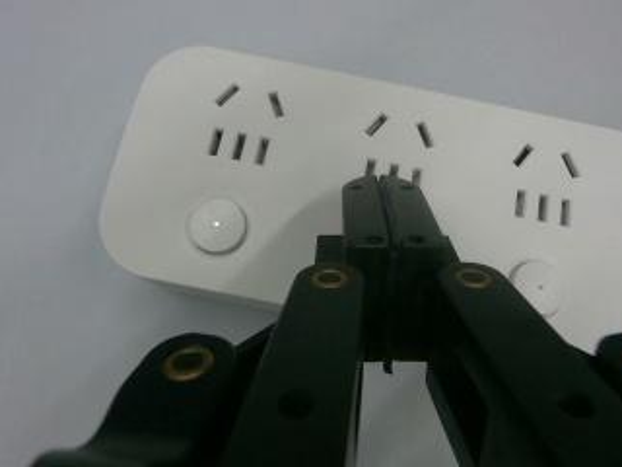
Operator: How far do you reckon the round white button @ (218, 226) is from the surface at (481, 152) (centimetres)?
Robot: approx. 7.4 cm
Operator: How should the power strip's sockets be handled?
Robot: Keep the gripper's fingertips and any metal out of the socket slots, as they may be live.
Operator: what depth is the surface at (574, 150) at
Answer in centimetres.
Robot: approx. 11.3 cm
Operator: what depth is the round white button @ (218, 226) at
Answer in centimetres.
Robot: approx. 11.0 cm
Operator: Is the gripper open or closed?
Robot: The gripper is closed, with its two fingertips together.
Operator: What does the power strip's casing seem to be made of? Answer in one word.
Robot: Plastic
